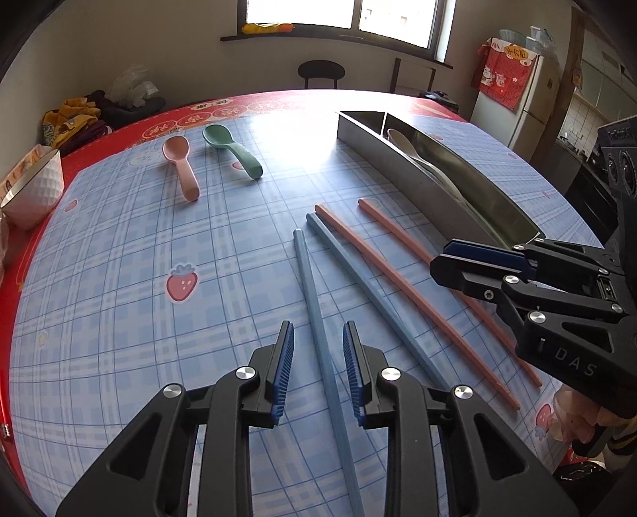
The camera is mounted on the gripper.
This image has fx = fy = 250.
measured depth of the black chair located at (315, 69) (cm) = 96.6
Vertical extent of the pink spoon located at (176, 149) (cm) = 1.9
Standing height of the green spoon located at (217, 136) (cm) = 2.0
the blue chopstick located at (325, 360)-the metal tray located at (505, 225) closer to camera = blue chopstick
